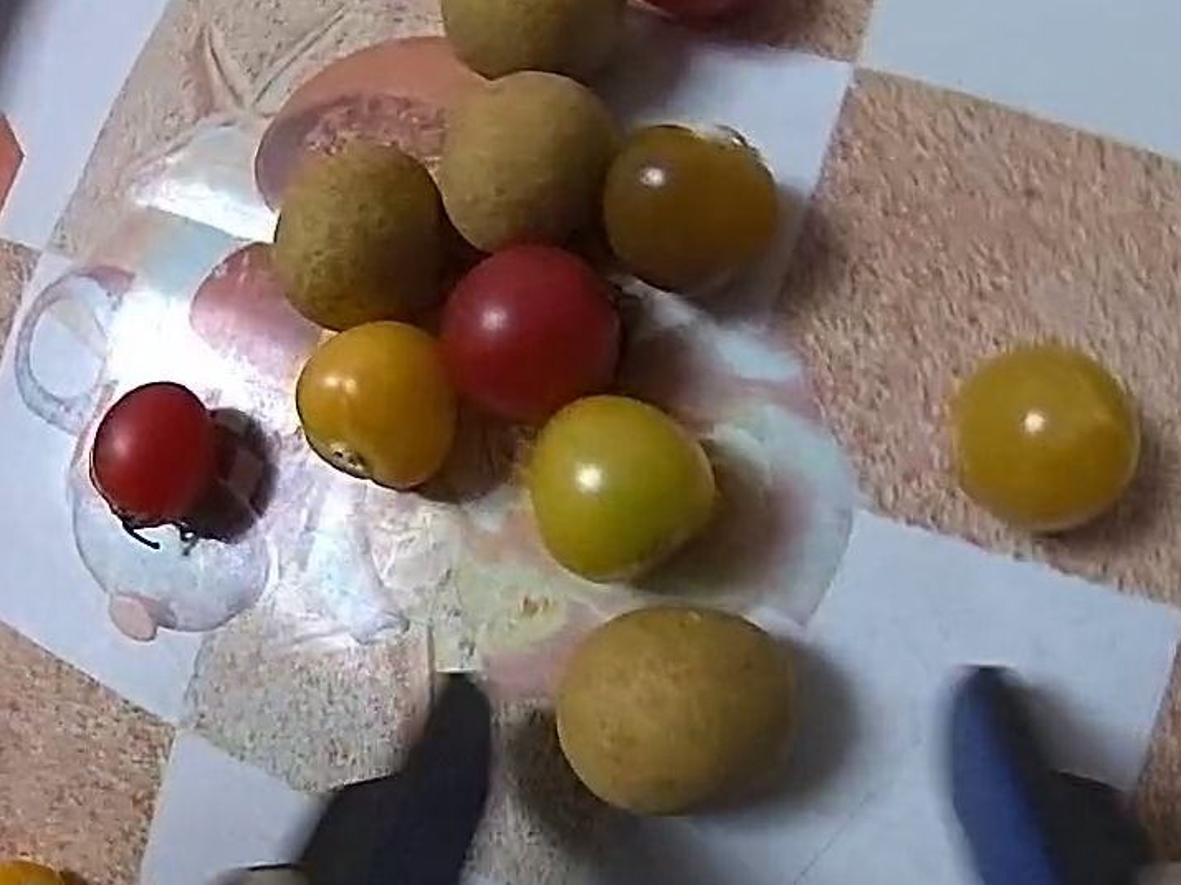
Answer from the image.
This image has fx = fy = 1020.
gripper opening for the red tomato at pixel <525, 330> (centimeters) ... 2
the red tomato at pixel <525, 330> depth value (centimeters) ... 12
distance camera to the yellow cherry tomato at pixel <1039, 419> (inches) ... 4
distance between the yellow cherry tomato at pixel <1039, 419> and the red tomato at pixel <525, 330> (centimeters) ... 6
